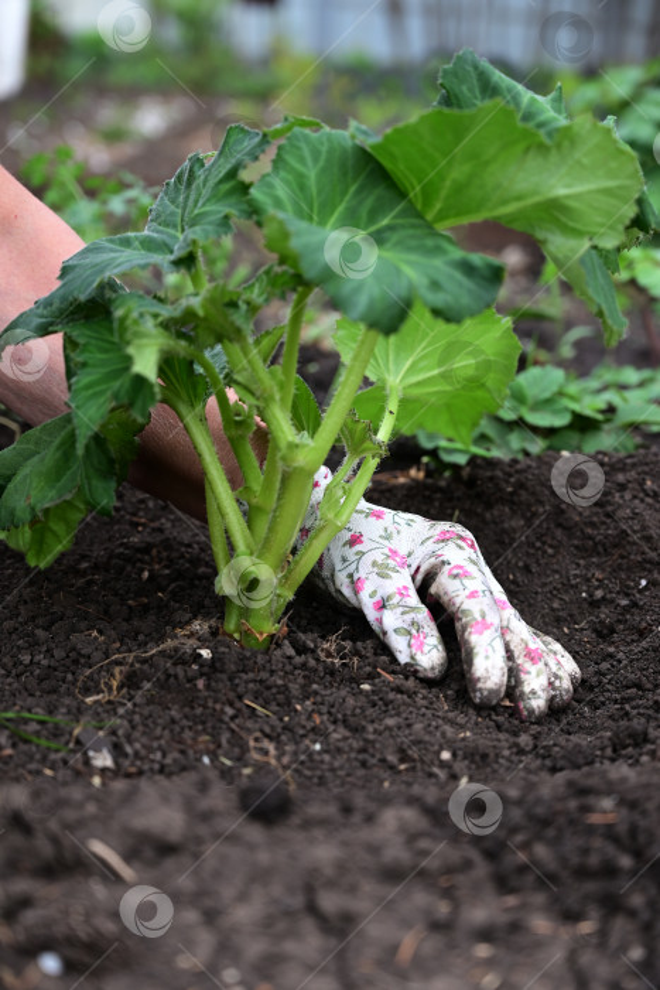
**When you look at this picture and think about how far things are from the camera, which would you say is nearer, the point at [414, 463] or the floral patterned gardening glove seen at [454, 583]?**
floral patterned gardening glove seen at [454, 583]

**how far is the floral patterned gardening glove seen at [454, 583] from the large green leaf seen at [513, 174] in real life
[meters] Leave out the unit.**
0.224

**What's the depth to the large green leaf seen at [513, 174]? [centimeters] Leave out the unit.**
75.6

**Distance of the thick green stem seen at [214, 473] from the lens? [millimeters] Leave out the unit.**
826

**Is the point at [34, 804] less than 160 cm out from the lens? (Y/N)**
Y

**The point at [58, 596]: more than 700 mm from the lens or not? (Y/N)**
Y

